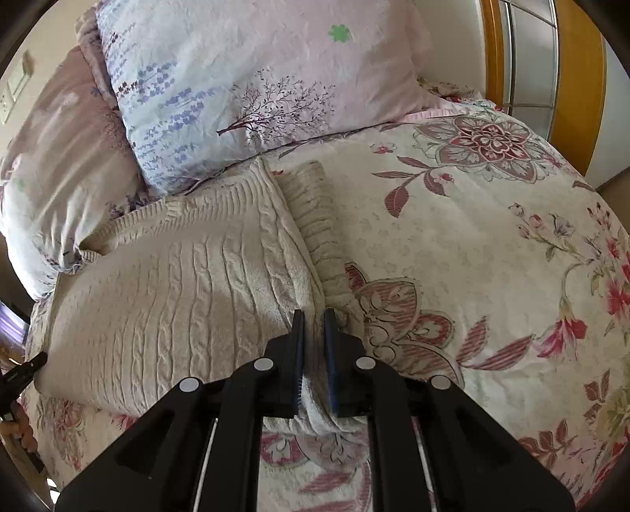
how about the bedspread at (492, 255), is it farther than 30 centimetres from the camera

No.

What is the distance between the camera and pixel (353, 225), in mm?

Approximately 183 millimetres.

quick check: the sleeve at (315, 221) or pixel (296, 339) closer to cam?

Pixel (296, 339).

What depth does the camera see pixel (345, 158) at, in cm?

Approximately 24.3 centimetres.

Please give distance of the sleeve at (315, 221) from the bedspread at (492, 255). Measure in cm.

Approximately 12.9 centimetres.

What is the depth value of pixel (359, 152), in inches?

Approximately 9.6 inches.

